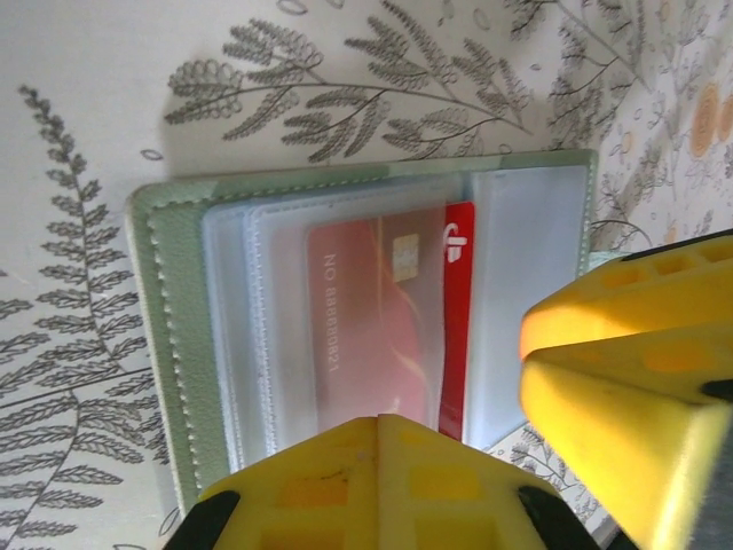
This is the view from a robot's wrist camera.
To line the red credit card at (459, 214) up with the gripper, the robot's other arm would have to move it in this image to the left.
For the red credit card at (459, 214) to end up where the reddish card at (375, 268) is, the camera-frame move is 0.9 inches left, 0.6 inches down and 0.6 inches back.
